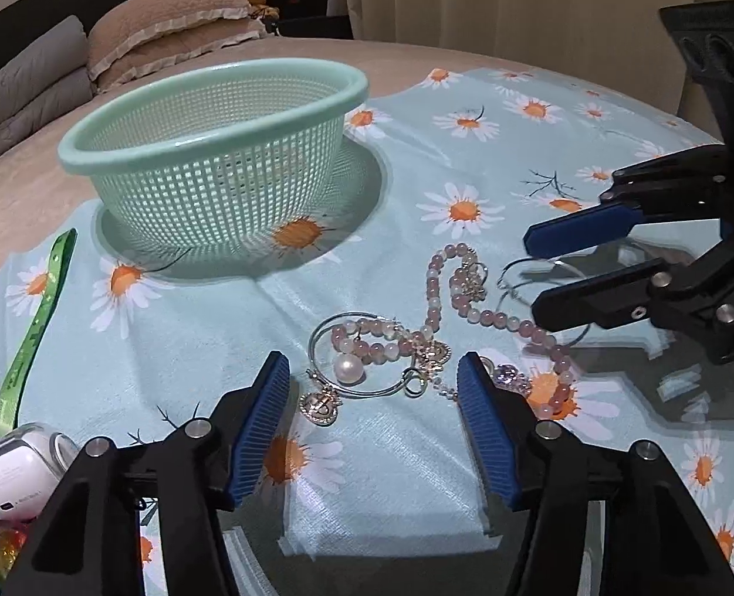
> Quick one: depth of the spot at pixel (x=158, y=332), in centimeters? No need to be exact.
15
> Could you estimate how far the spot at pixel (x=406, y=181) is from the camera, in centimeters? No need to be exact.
24
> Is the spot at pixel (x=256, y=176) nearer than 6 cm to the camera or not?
nope
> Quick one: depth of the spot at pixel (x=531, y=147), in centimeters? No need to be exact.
28
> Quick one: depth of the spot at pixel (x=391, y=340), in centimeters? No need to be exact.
15
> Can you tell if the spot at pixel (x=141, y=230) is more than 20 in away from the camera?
nope
